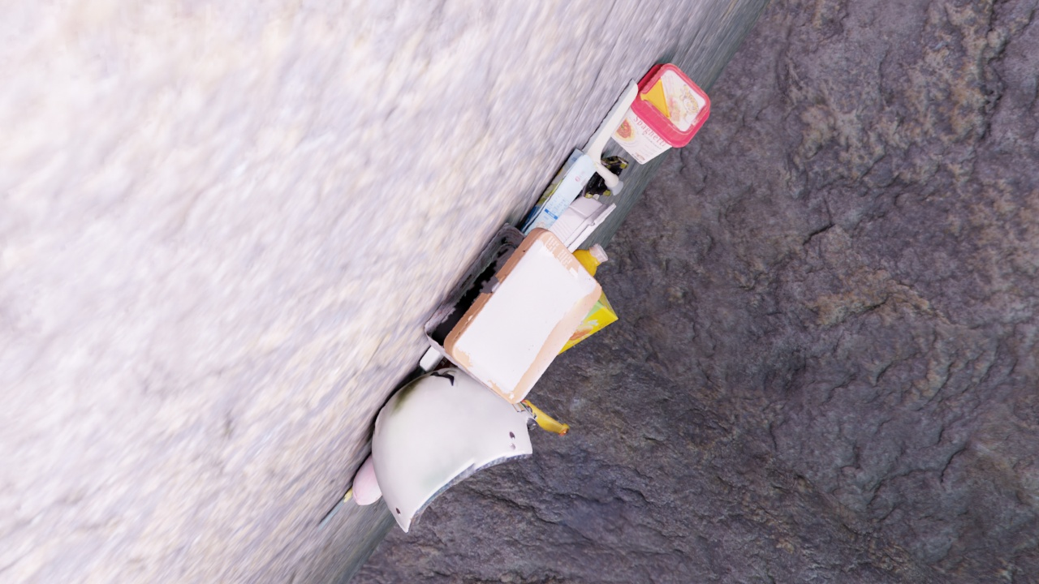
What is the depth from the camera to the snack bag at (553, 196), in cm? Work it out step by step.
Edge pixels: (583, 152), (524, 234)
Physical span across the line of sight: about 13.9 cm
Span in pixels = sqrt((583 - 524)^2 + (234 - 152)^2) = 101 px
Focal length: about 740 px
Distance from the camera = focal length * physical span / span in pixels = 740 * 13.9 / 101 = 101.8 cm
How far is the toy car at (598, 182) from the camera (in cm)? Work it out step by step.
Edge pixels: (617, 155), (593, 197)
Physical span across the line of sight: about 8.3 cm
Span in pixels = sqrt((617 - 593)^2 + (197 - 155)^2) = 48 px
Distance from the camera = focal length * physical span / span in pixels = 740 * 8.3 / 48 = 128.0 cm
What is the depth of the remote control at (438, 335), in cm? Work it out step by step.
Edge pixels: (452, 296), (427, 372)
Physical span across the line of sight: about 11.0 cm
Span in pixels = sqrt((452 - 427)^2 + (372 - 296)^2) = 80 px
Distance from the camera = focal length * physical span / span in pixels = 740 * 11.0 / 80 = 101.8 cm
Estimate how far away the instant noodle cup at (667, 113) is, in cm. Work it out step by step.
Edge pixels: (693, 81), (628, 154)
Physical span across the line of sight: about 15.3 cm
Span in pixels = sqrt((693 - 628)^2 + (154 - 81)^2) = 98 px
Distance from the camera = focal length * physical span / span in pixels = 740 * 15.3 / 98 = 115.5 cm
